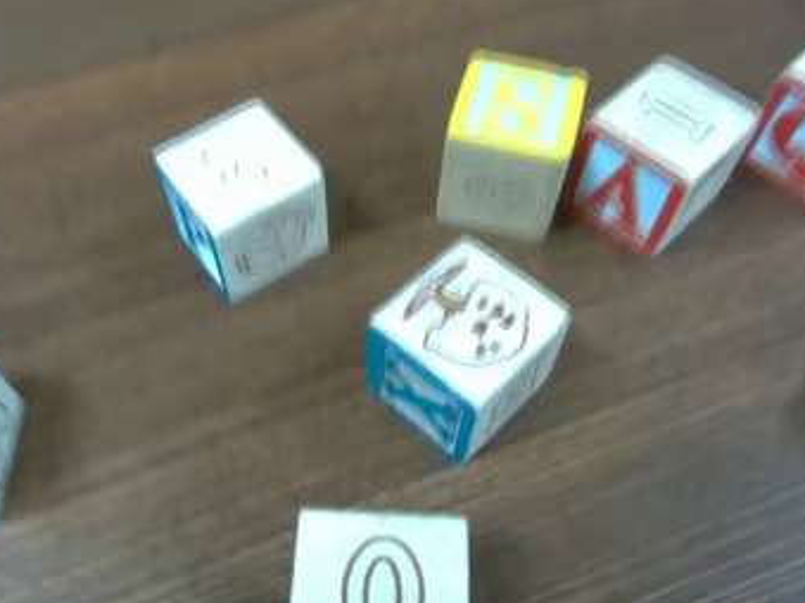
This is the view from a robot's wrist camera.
How far away does the yellow cube sit from the point where this was shot?
Answer:
18.3 cm
Looking at the yellow cube, how wide is it?
Answer:
2.8 cm
Need to know how long the yellow cube is before moving on.
Answer:
4.2 cm
